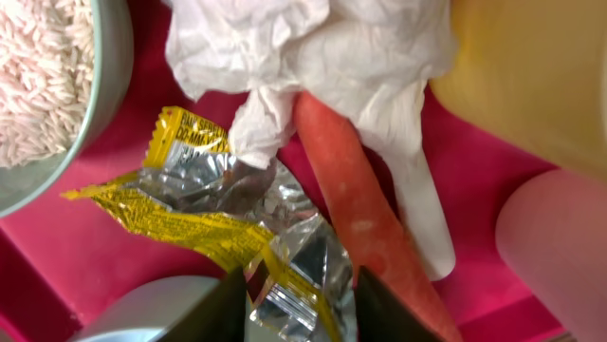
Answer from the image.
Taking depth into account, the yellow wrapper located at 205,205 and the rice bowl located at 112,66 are 5.0 cm apart.
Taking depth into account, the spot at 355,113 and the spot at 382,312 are 6.2 cm apart.
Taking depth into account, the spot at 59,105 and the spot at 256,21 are 8.6 cm apart.
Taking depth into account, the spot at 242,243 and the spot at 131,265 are 6.2 cm apart.
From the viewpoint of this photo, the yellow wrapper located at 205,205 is 10.6 cm away.
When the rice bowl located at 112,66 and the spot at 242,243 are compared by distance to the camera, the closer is the rice bowl located at 112,66.
